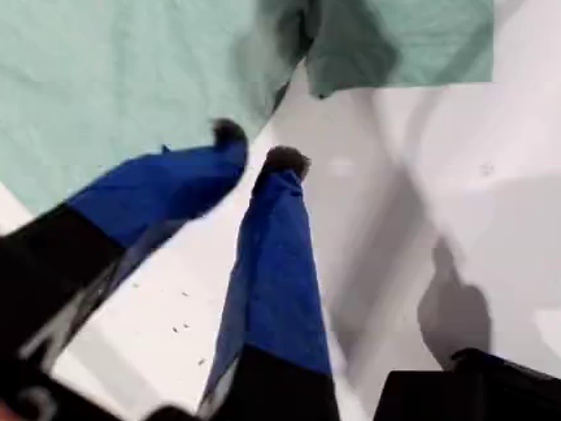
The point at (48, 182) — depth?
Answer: roughly 36.1 cm
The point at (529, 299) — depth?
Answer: roughly 28.9 cm
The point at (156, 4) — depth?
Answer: roughly 29.8 cm
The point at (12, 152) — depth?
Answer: roughly 36.2 cm
